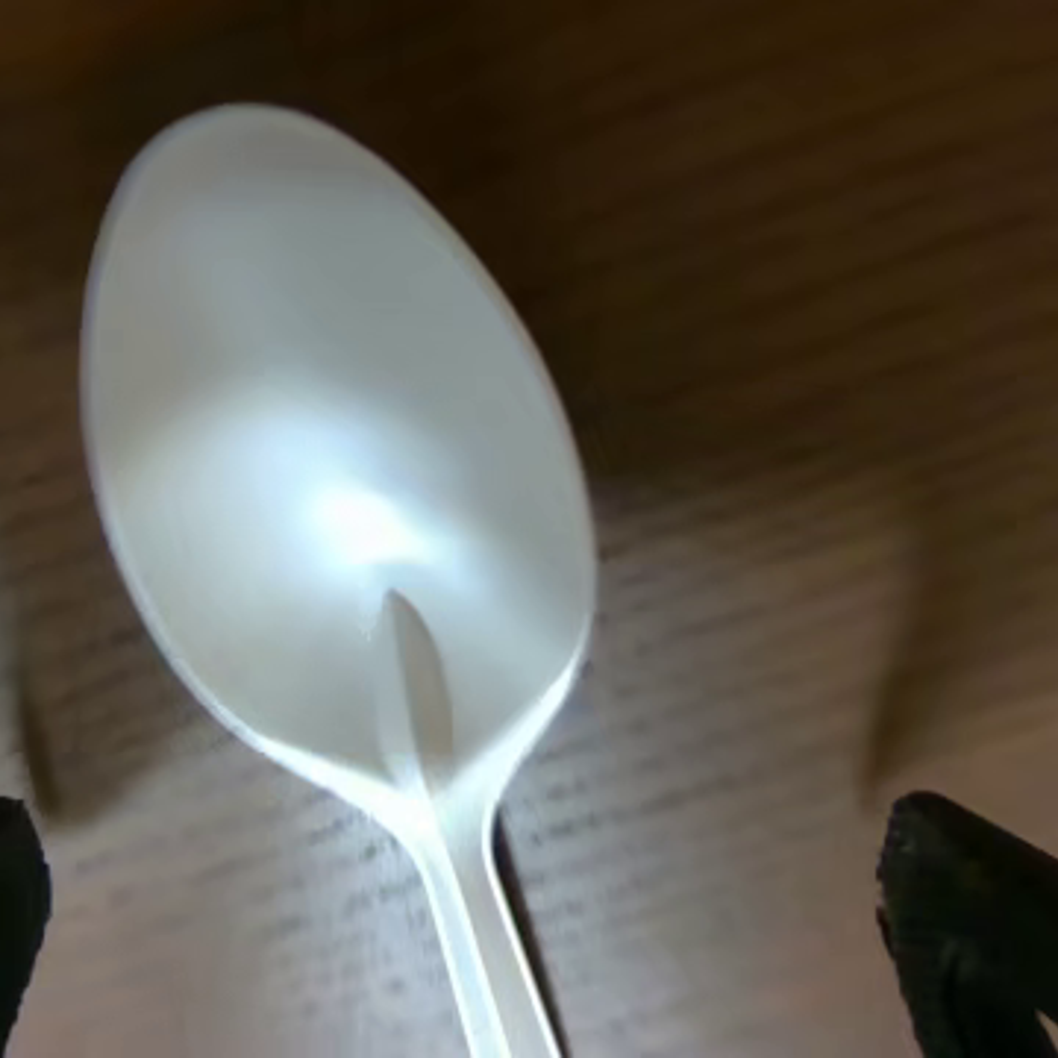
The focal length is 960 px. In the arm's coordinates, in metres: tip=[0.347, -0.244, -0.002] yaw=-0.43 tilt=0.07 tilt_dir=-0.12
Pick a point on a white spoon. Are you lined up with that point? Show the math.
White spoon: at (330, 454)
Going straight down, the gripper lands at: (440, 858)
Offset right in the image: about -0.010 m
Offset up in the image: about 0.043 m
Image right, in the arm's axes = (cos(yaw), sin(yaw)) = (cos(-0.43), sin(-0.43)) = (0.909, -0.417)
Image up, in the arm's axes = (-sin(yaw), cos(yaw)) = (0.417, 0.909)
Move = offset right * image right + offset up * image up = -0.010 * (0.909, -0.417) + 0.043 * (0.417, 0.909) = (0.009, 0.043) m
Goal = tip + move = (0.347, -0.244) + (0.009, 0.043) = (0.356, -0.201) m
Length of the move = sqrt(0.009^2 + 0.043^2) = 0.044 m
Lined up (within 0.02 m)? 0.044 >= 0.02, so no
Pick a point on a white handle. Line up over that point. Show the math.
White handle: at (495, 985)
Going straight down, the gripper lands at: (440, 858)
Offset right in the image: about 0.007 m
Offset up in the image: about -0.024 m
Image right, in the arm's axes = (cos(yaw), sin(yaw)) = (cos(-0.43), sin(-0.43)) = (0.909, -0.417)
Image up, in the arm's axes = (-sin(yaw), cos(yaw)) = (0.417, 0.909)
Move = offset right * image right + offset up * image up = 0.007 * (0.909, -0.417) + (-0.024) * (0.417, 0.909) = (-0.004, -0.025) m
Goal = tip + move = (0.347, -0.244) + (-0.004, -0.025) = (0.343, -0.269) m
Length of the move = sqrt((-0.004)^2 + (-0.025)^2) = 0.025 m
Lined up before the move (within 0.02 m)? 0.025 >= 0.02, so no
